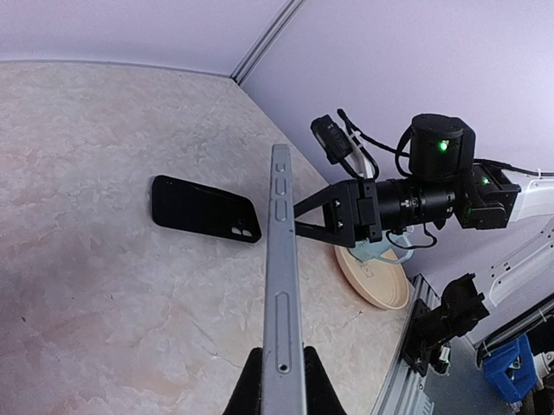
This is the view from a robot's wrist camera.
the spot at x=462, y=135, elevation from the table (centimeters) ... 28.0
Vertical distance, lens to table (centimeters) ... 26.5
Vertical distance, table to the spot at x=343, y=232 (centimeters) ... 12.7
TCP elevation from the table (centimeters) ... 18.5
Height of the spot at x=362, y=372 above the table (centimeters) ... 0.0
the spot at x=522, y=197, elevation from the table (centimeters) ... 29.5
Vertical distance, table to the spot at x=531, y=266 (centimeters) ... 25.2
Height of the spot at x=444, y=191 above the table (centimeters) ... 22.4
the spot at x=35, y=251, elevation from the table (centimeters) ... 0.0
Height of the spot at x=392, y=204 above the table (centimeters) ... 17.5
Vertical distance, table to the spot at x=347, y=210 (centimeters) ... 14.6
